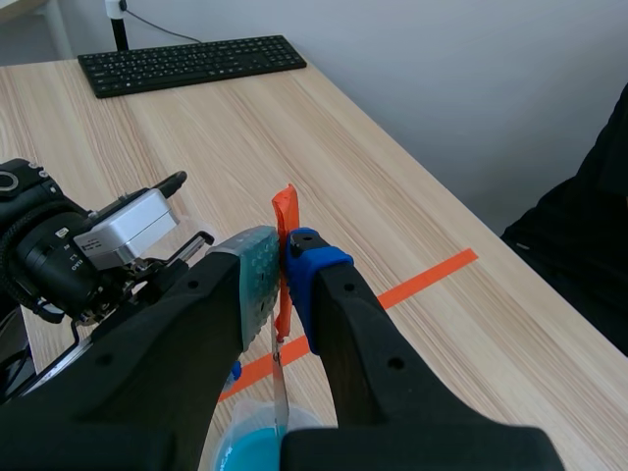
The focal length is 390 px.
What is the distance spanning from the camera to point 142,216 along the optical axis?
0.233 meters

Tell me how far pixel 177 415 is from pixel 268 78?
2.526 ft

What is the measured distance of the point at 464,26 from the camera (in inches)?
30.87

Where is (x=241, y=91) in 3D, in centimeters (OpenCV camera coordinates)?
(-14.5, -26.3, 71.2)

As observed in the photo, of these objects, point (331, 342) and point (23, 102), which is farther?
point (23, 102)

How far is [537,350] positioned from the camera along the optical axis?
0.473 metres

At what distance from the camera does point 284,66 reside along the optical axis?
2.577 ft

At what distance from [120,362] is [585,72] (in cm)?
102.1

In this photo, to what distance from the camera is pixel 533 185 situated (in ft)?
3.406

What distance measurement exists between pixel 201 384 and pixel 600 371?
0.557m

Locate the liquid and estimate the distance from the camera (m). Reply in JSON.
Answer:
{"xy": [250, 454], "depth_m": 0.324}

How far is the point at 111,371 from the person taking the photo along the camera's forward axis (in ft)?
0.199

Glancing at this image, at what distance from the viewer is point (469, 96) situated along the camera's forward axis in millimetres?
892

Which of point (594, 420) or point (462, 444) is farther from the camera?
point (594, 420)

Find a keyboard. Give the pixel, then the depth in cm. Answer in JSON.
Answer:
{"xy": [191, 64], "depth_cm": 71.4}

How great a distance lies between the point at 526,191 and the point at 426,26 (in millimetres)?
540

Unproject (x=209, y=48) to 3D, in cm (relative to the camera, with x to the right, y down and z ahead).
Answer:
(-21.9, -36.7, 75.5)

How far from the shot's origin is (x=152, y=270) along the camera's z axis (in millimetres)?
273

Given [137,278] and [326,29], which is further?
[326,29]
